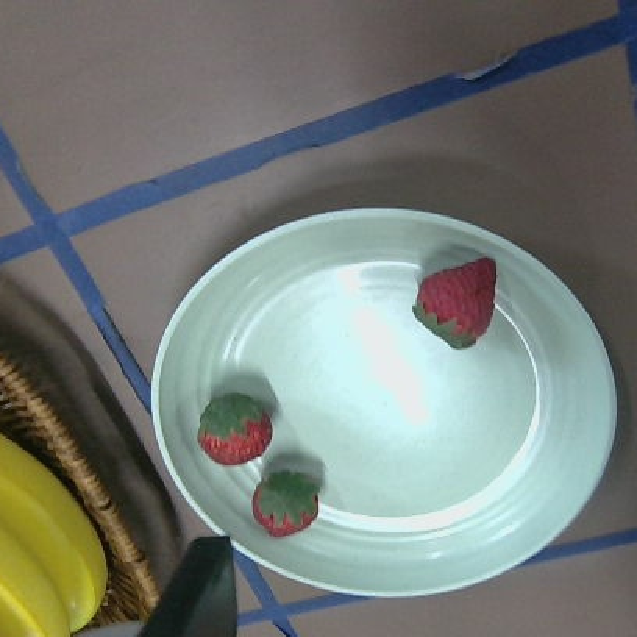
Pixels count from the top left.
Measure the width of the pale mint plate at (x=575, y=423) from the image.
About 0.20 m

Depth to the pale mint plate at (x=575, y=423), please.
About 0.32 m

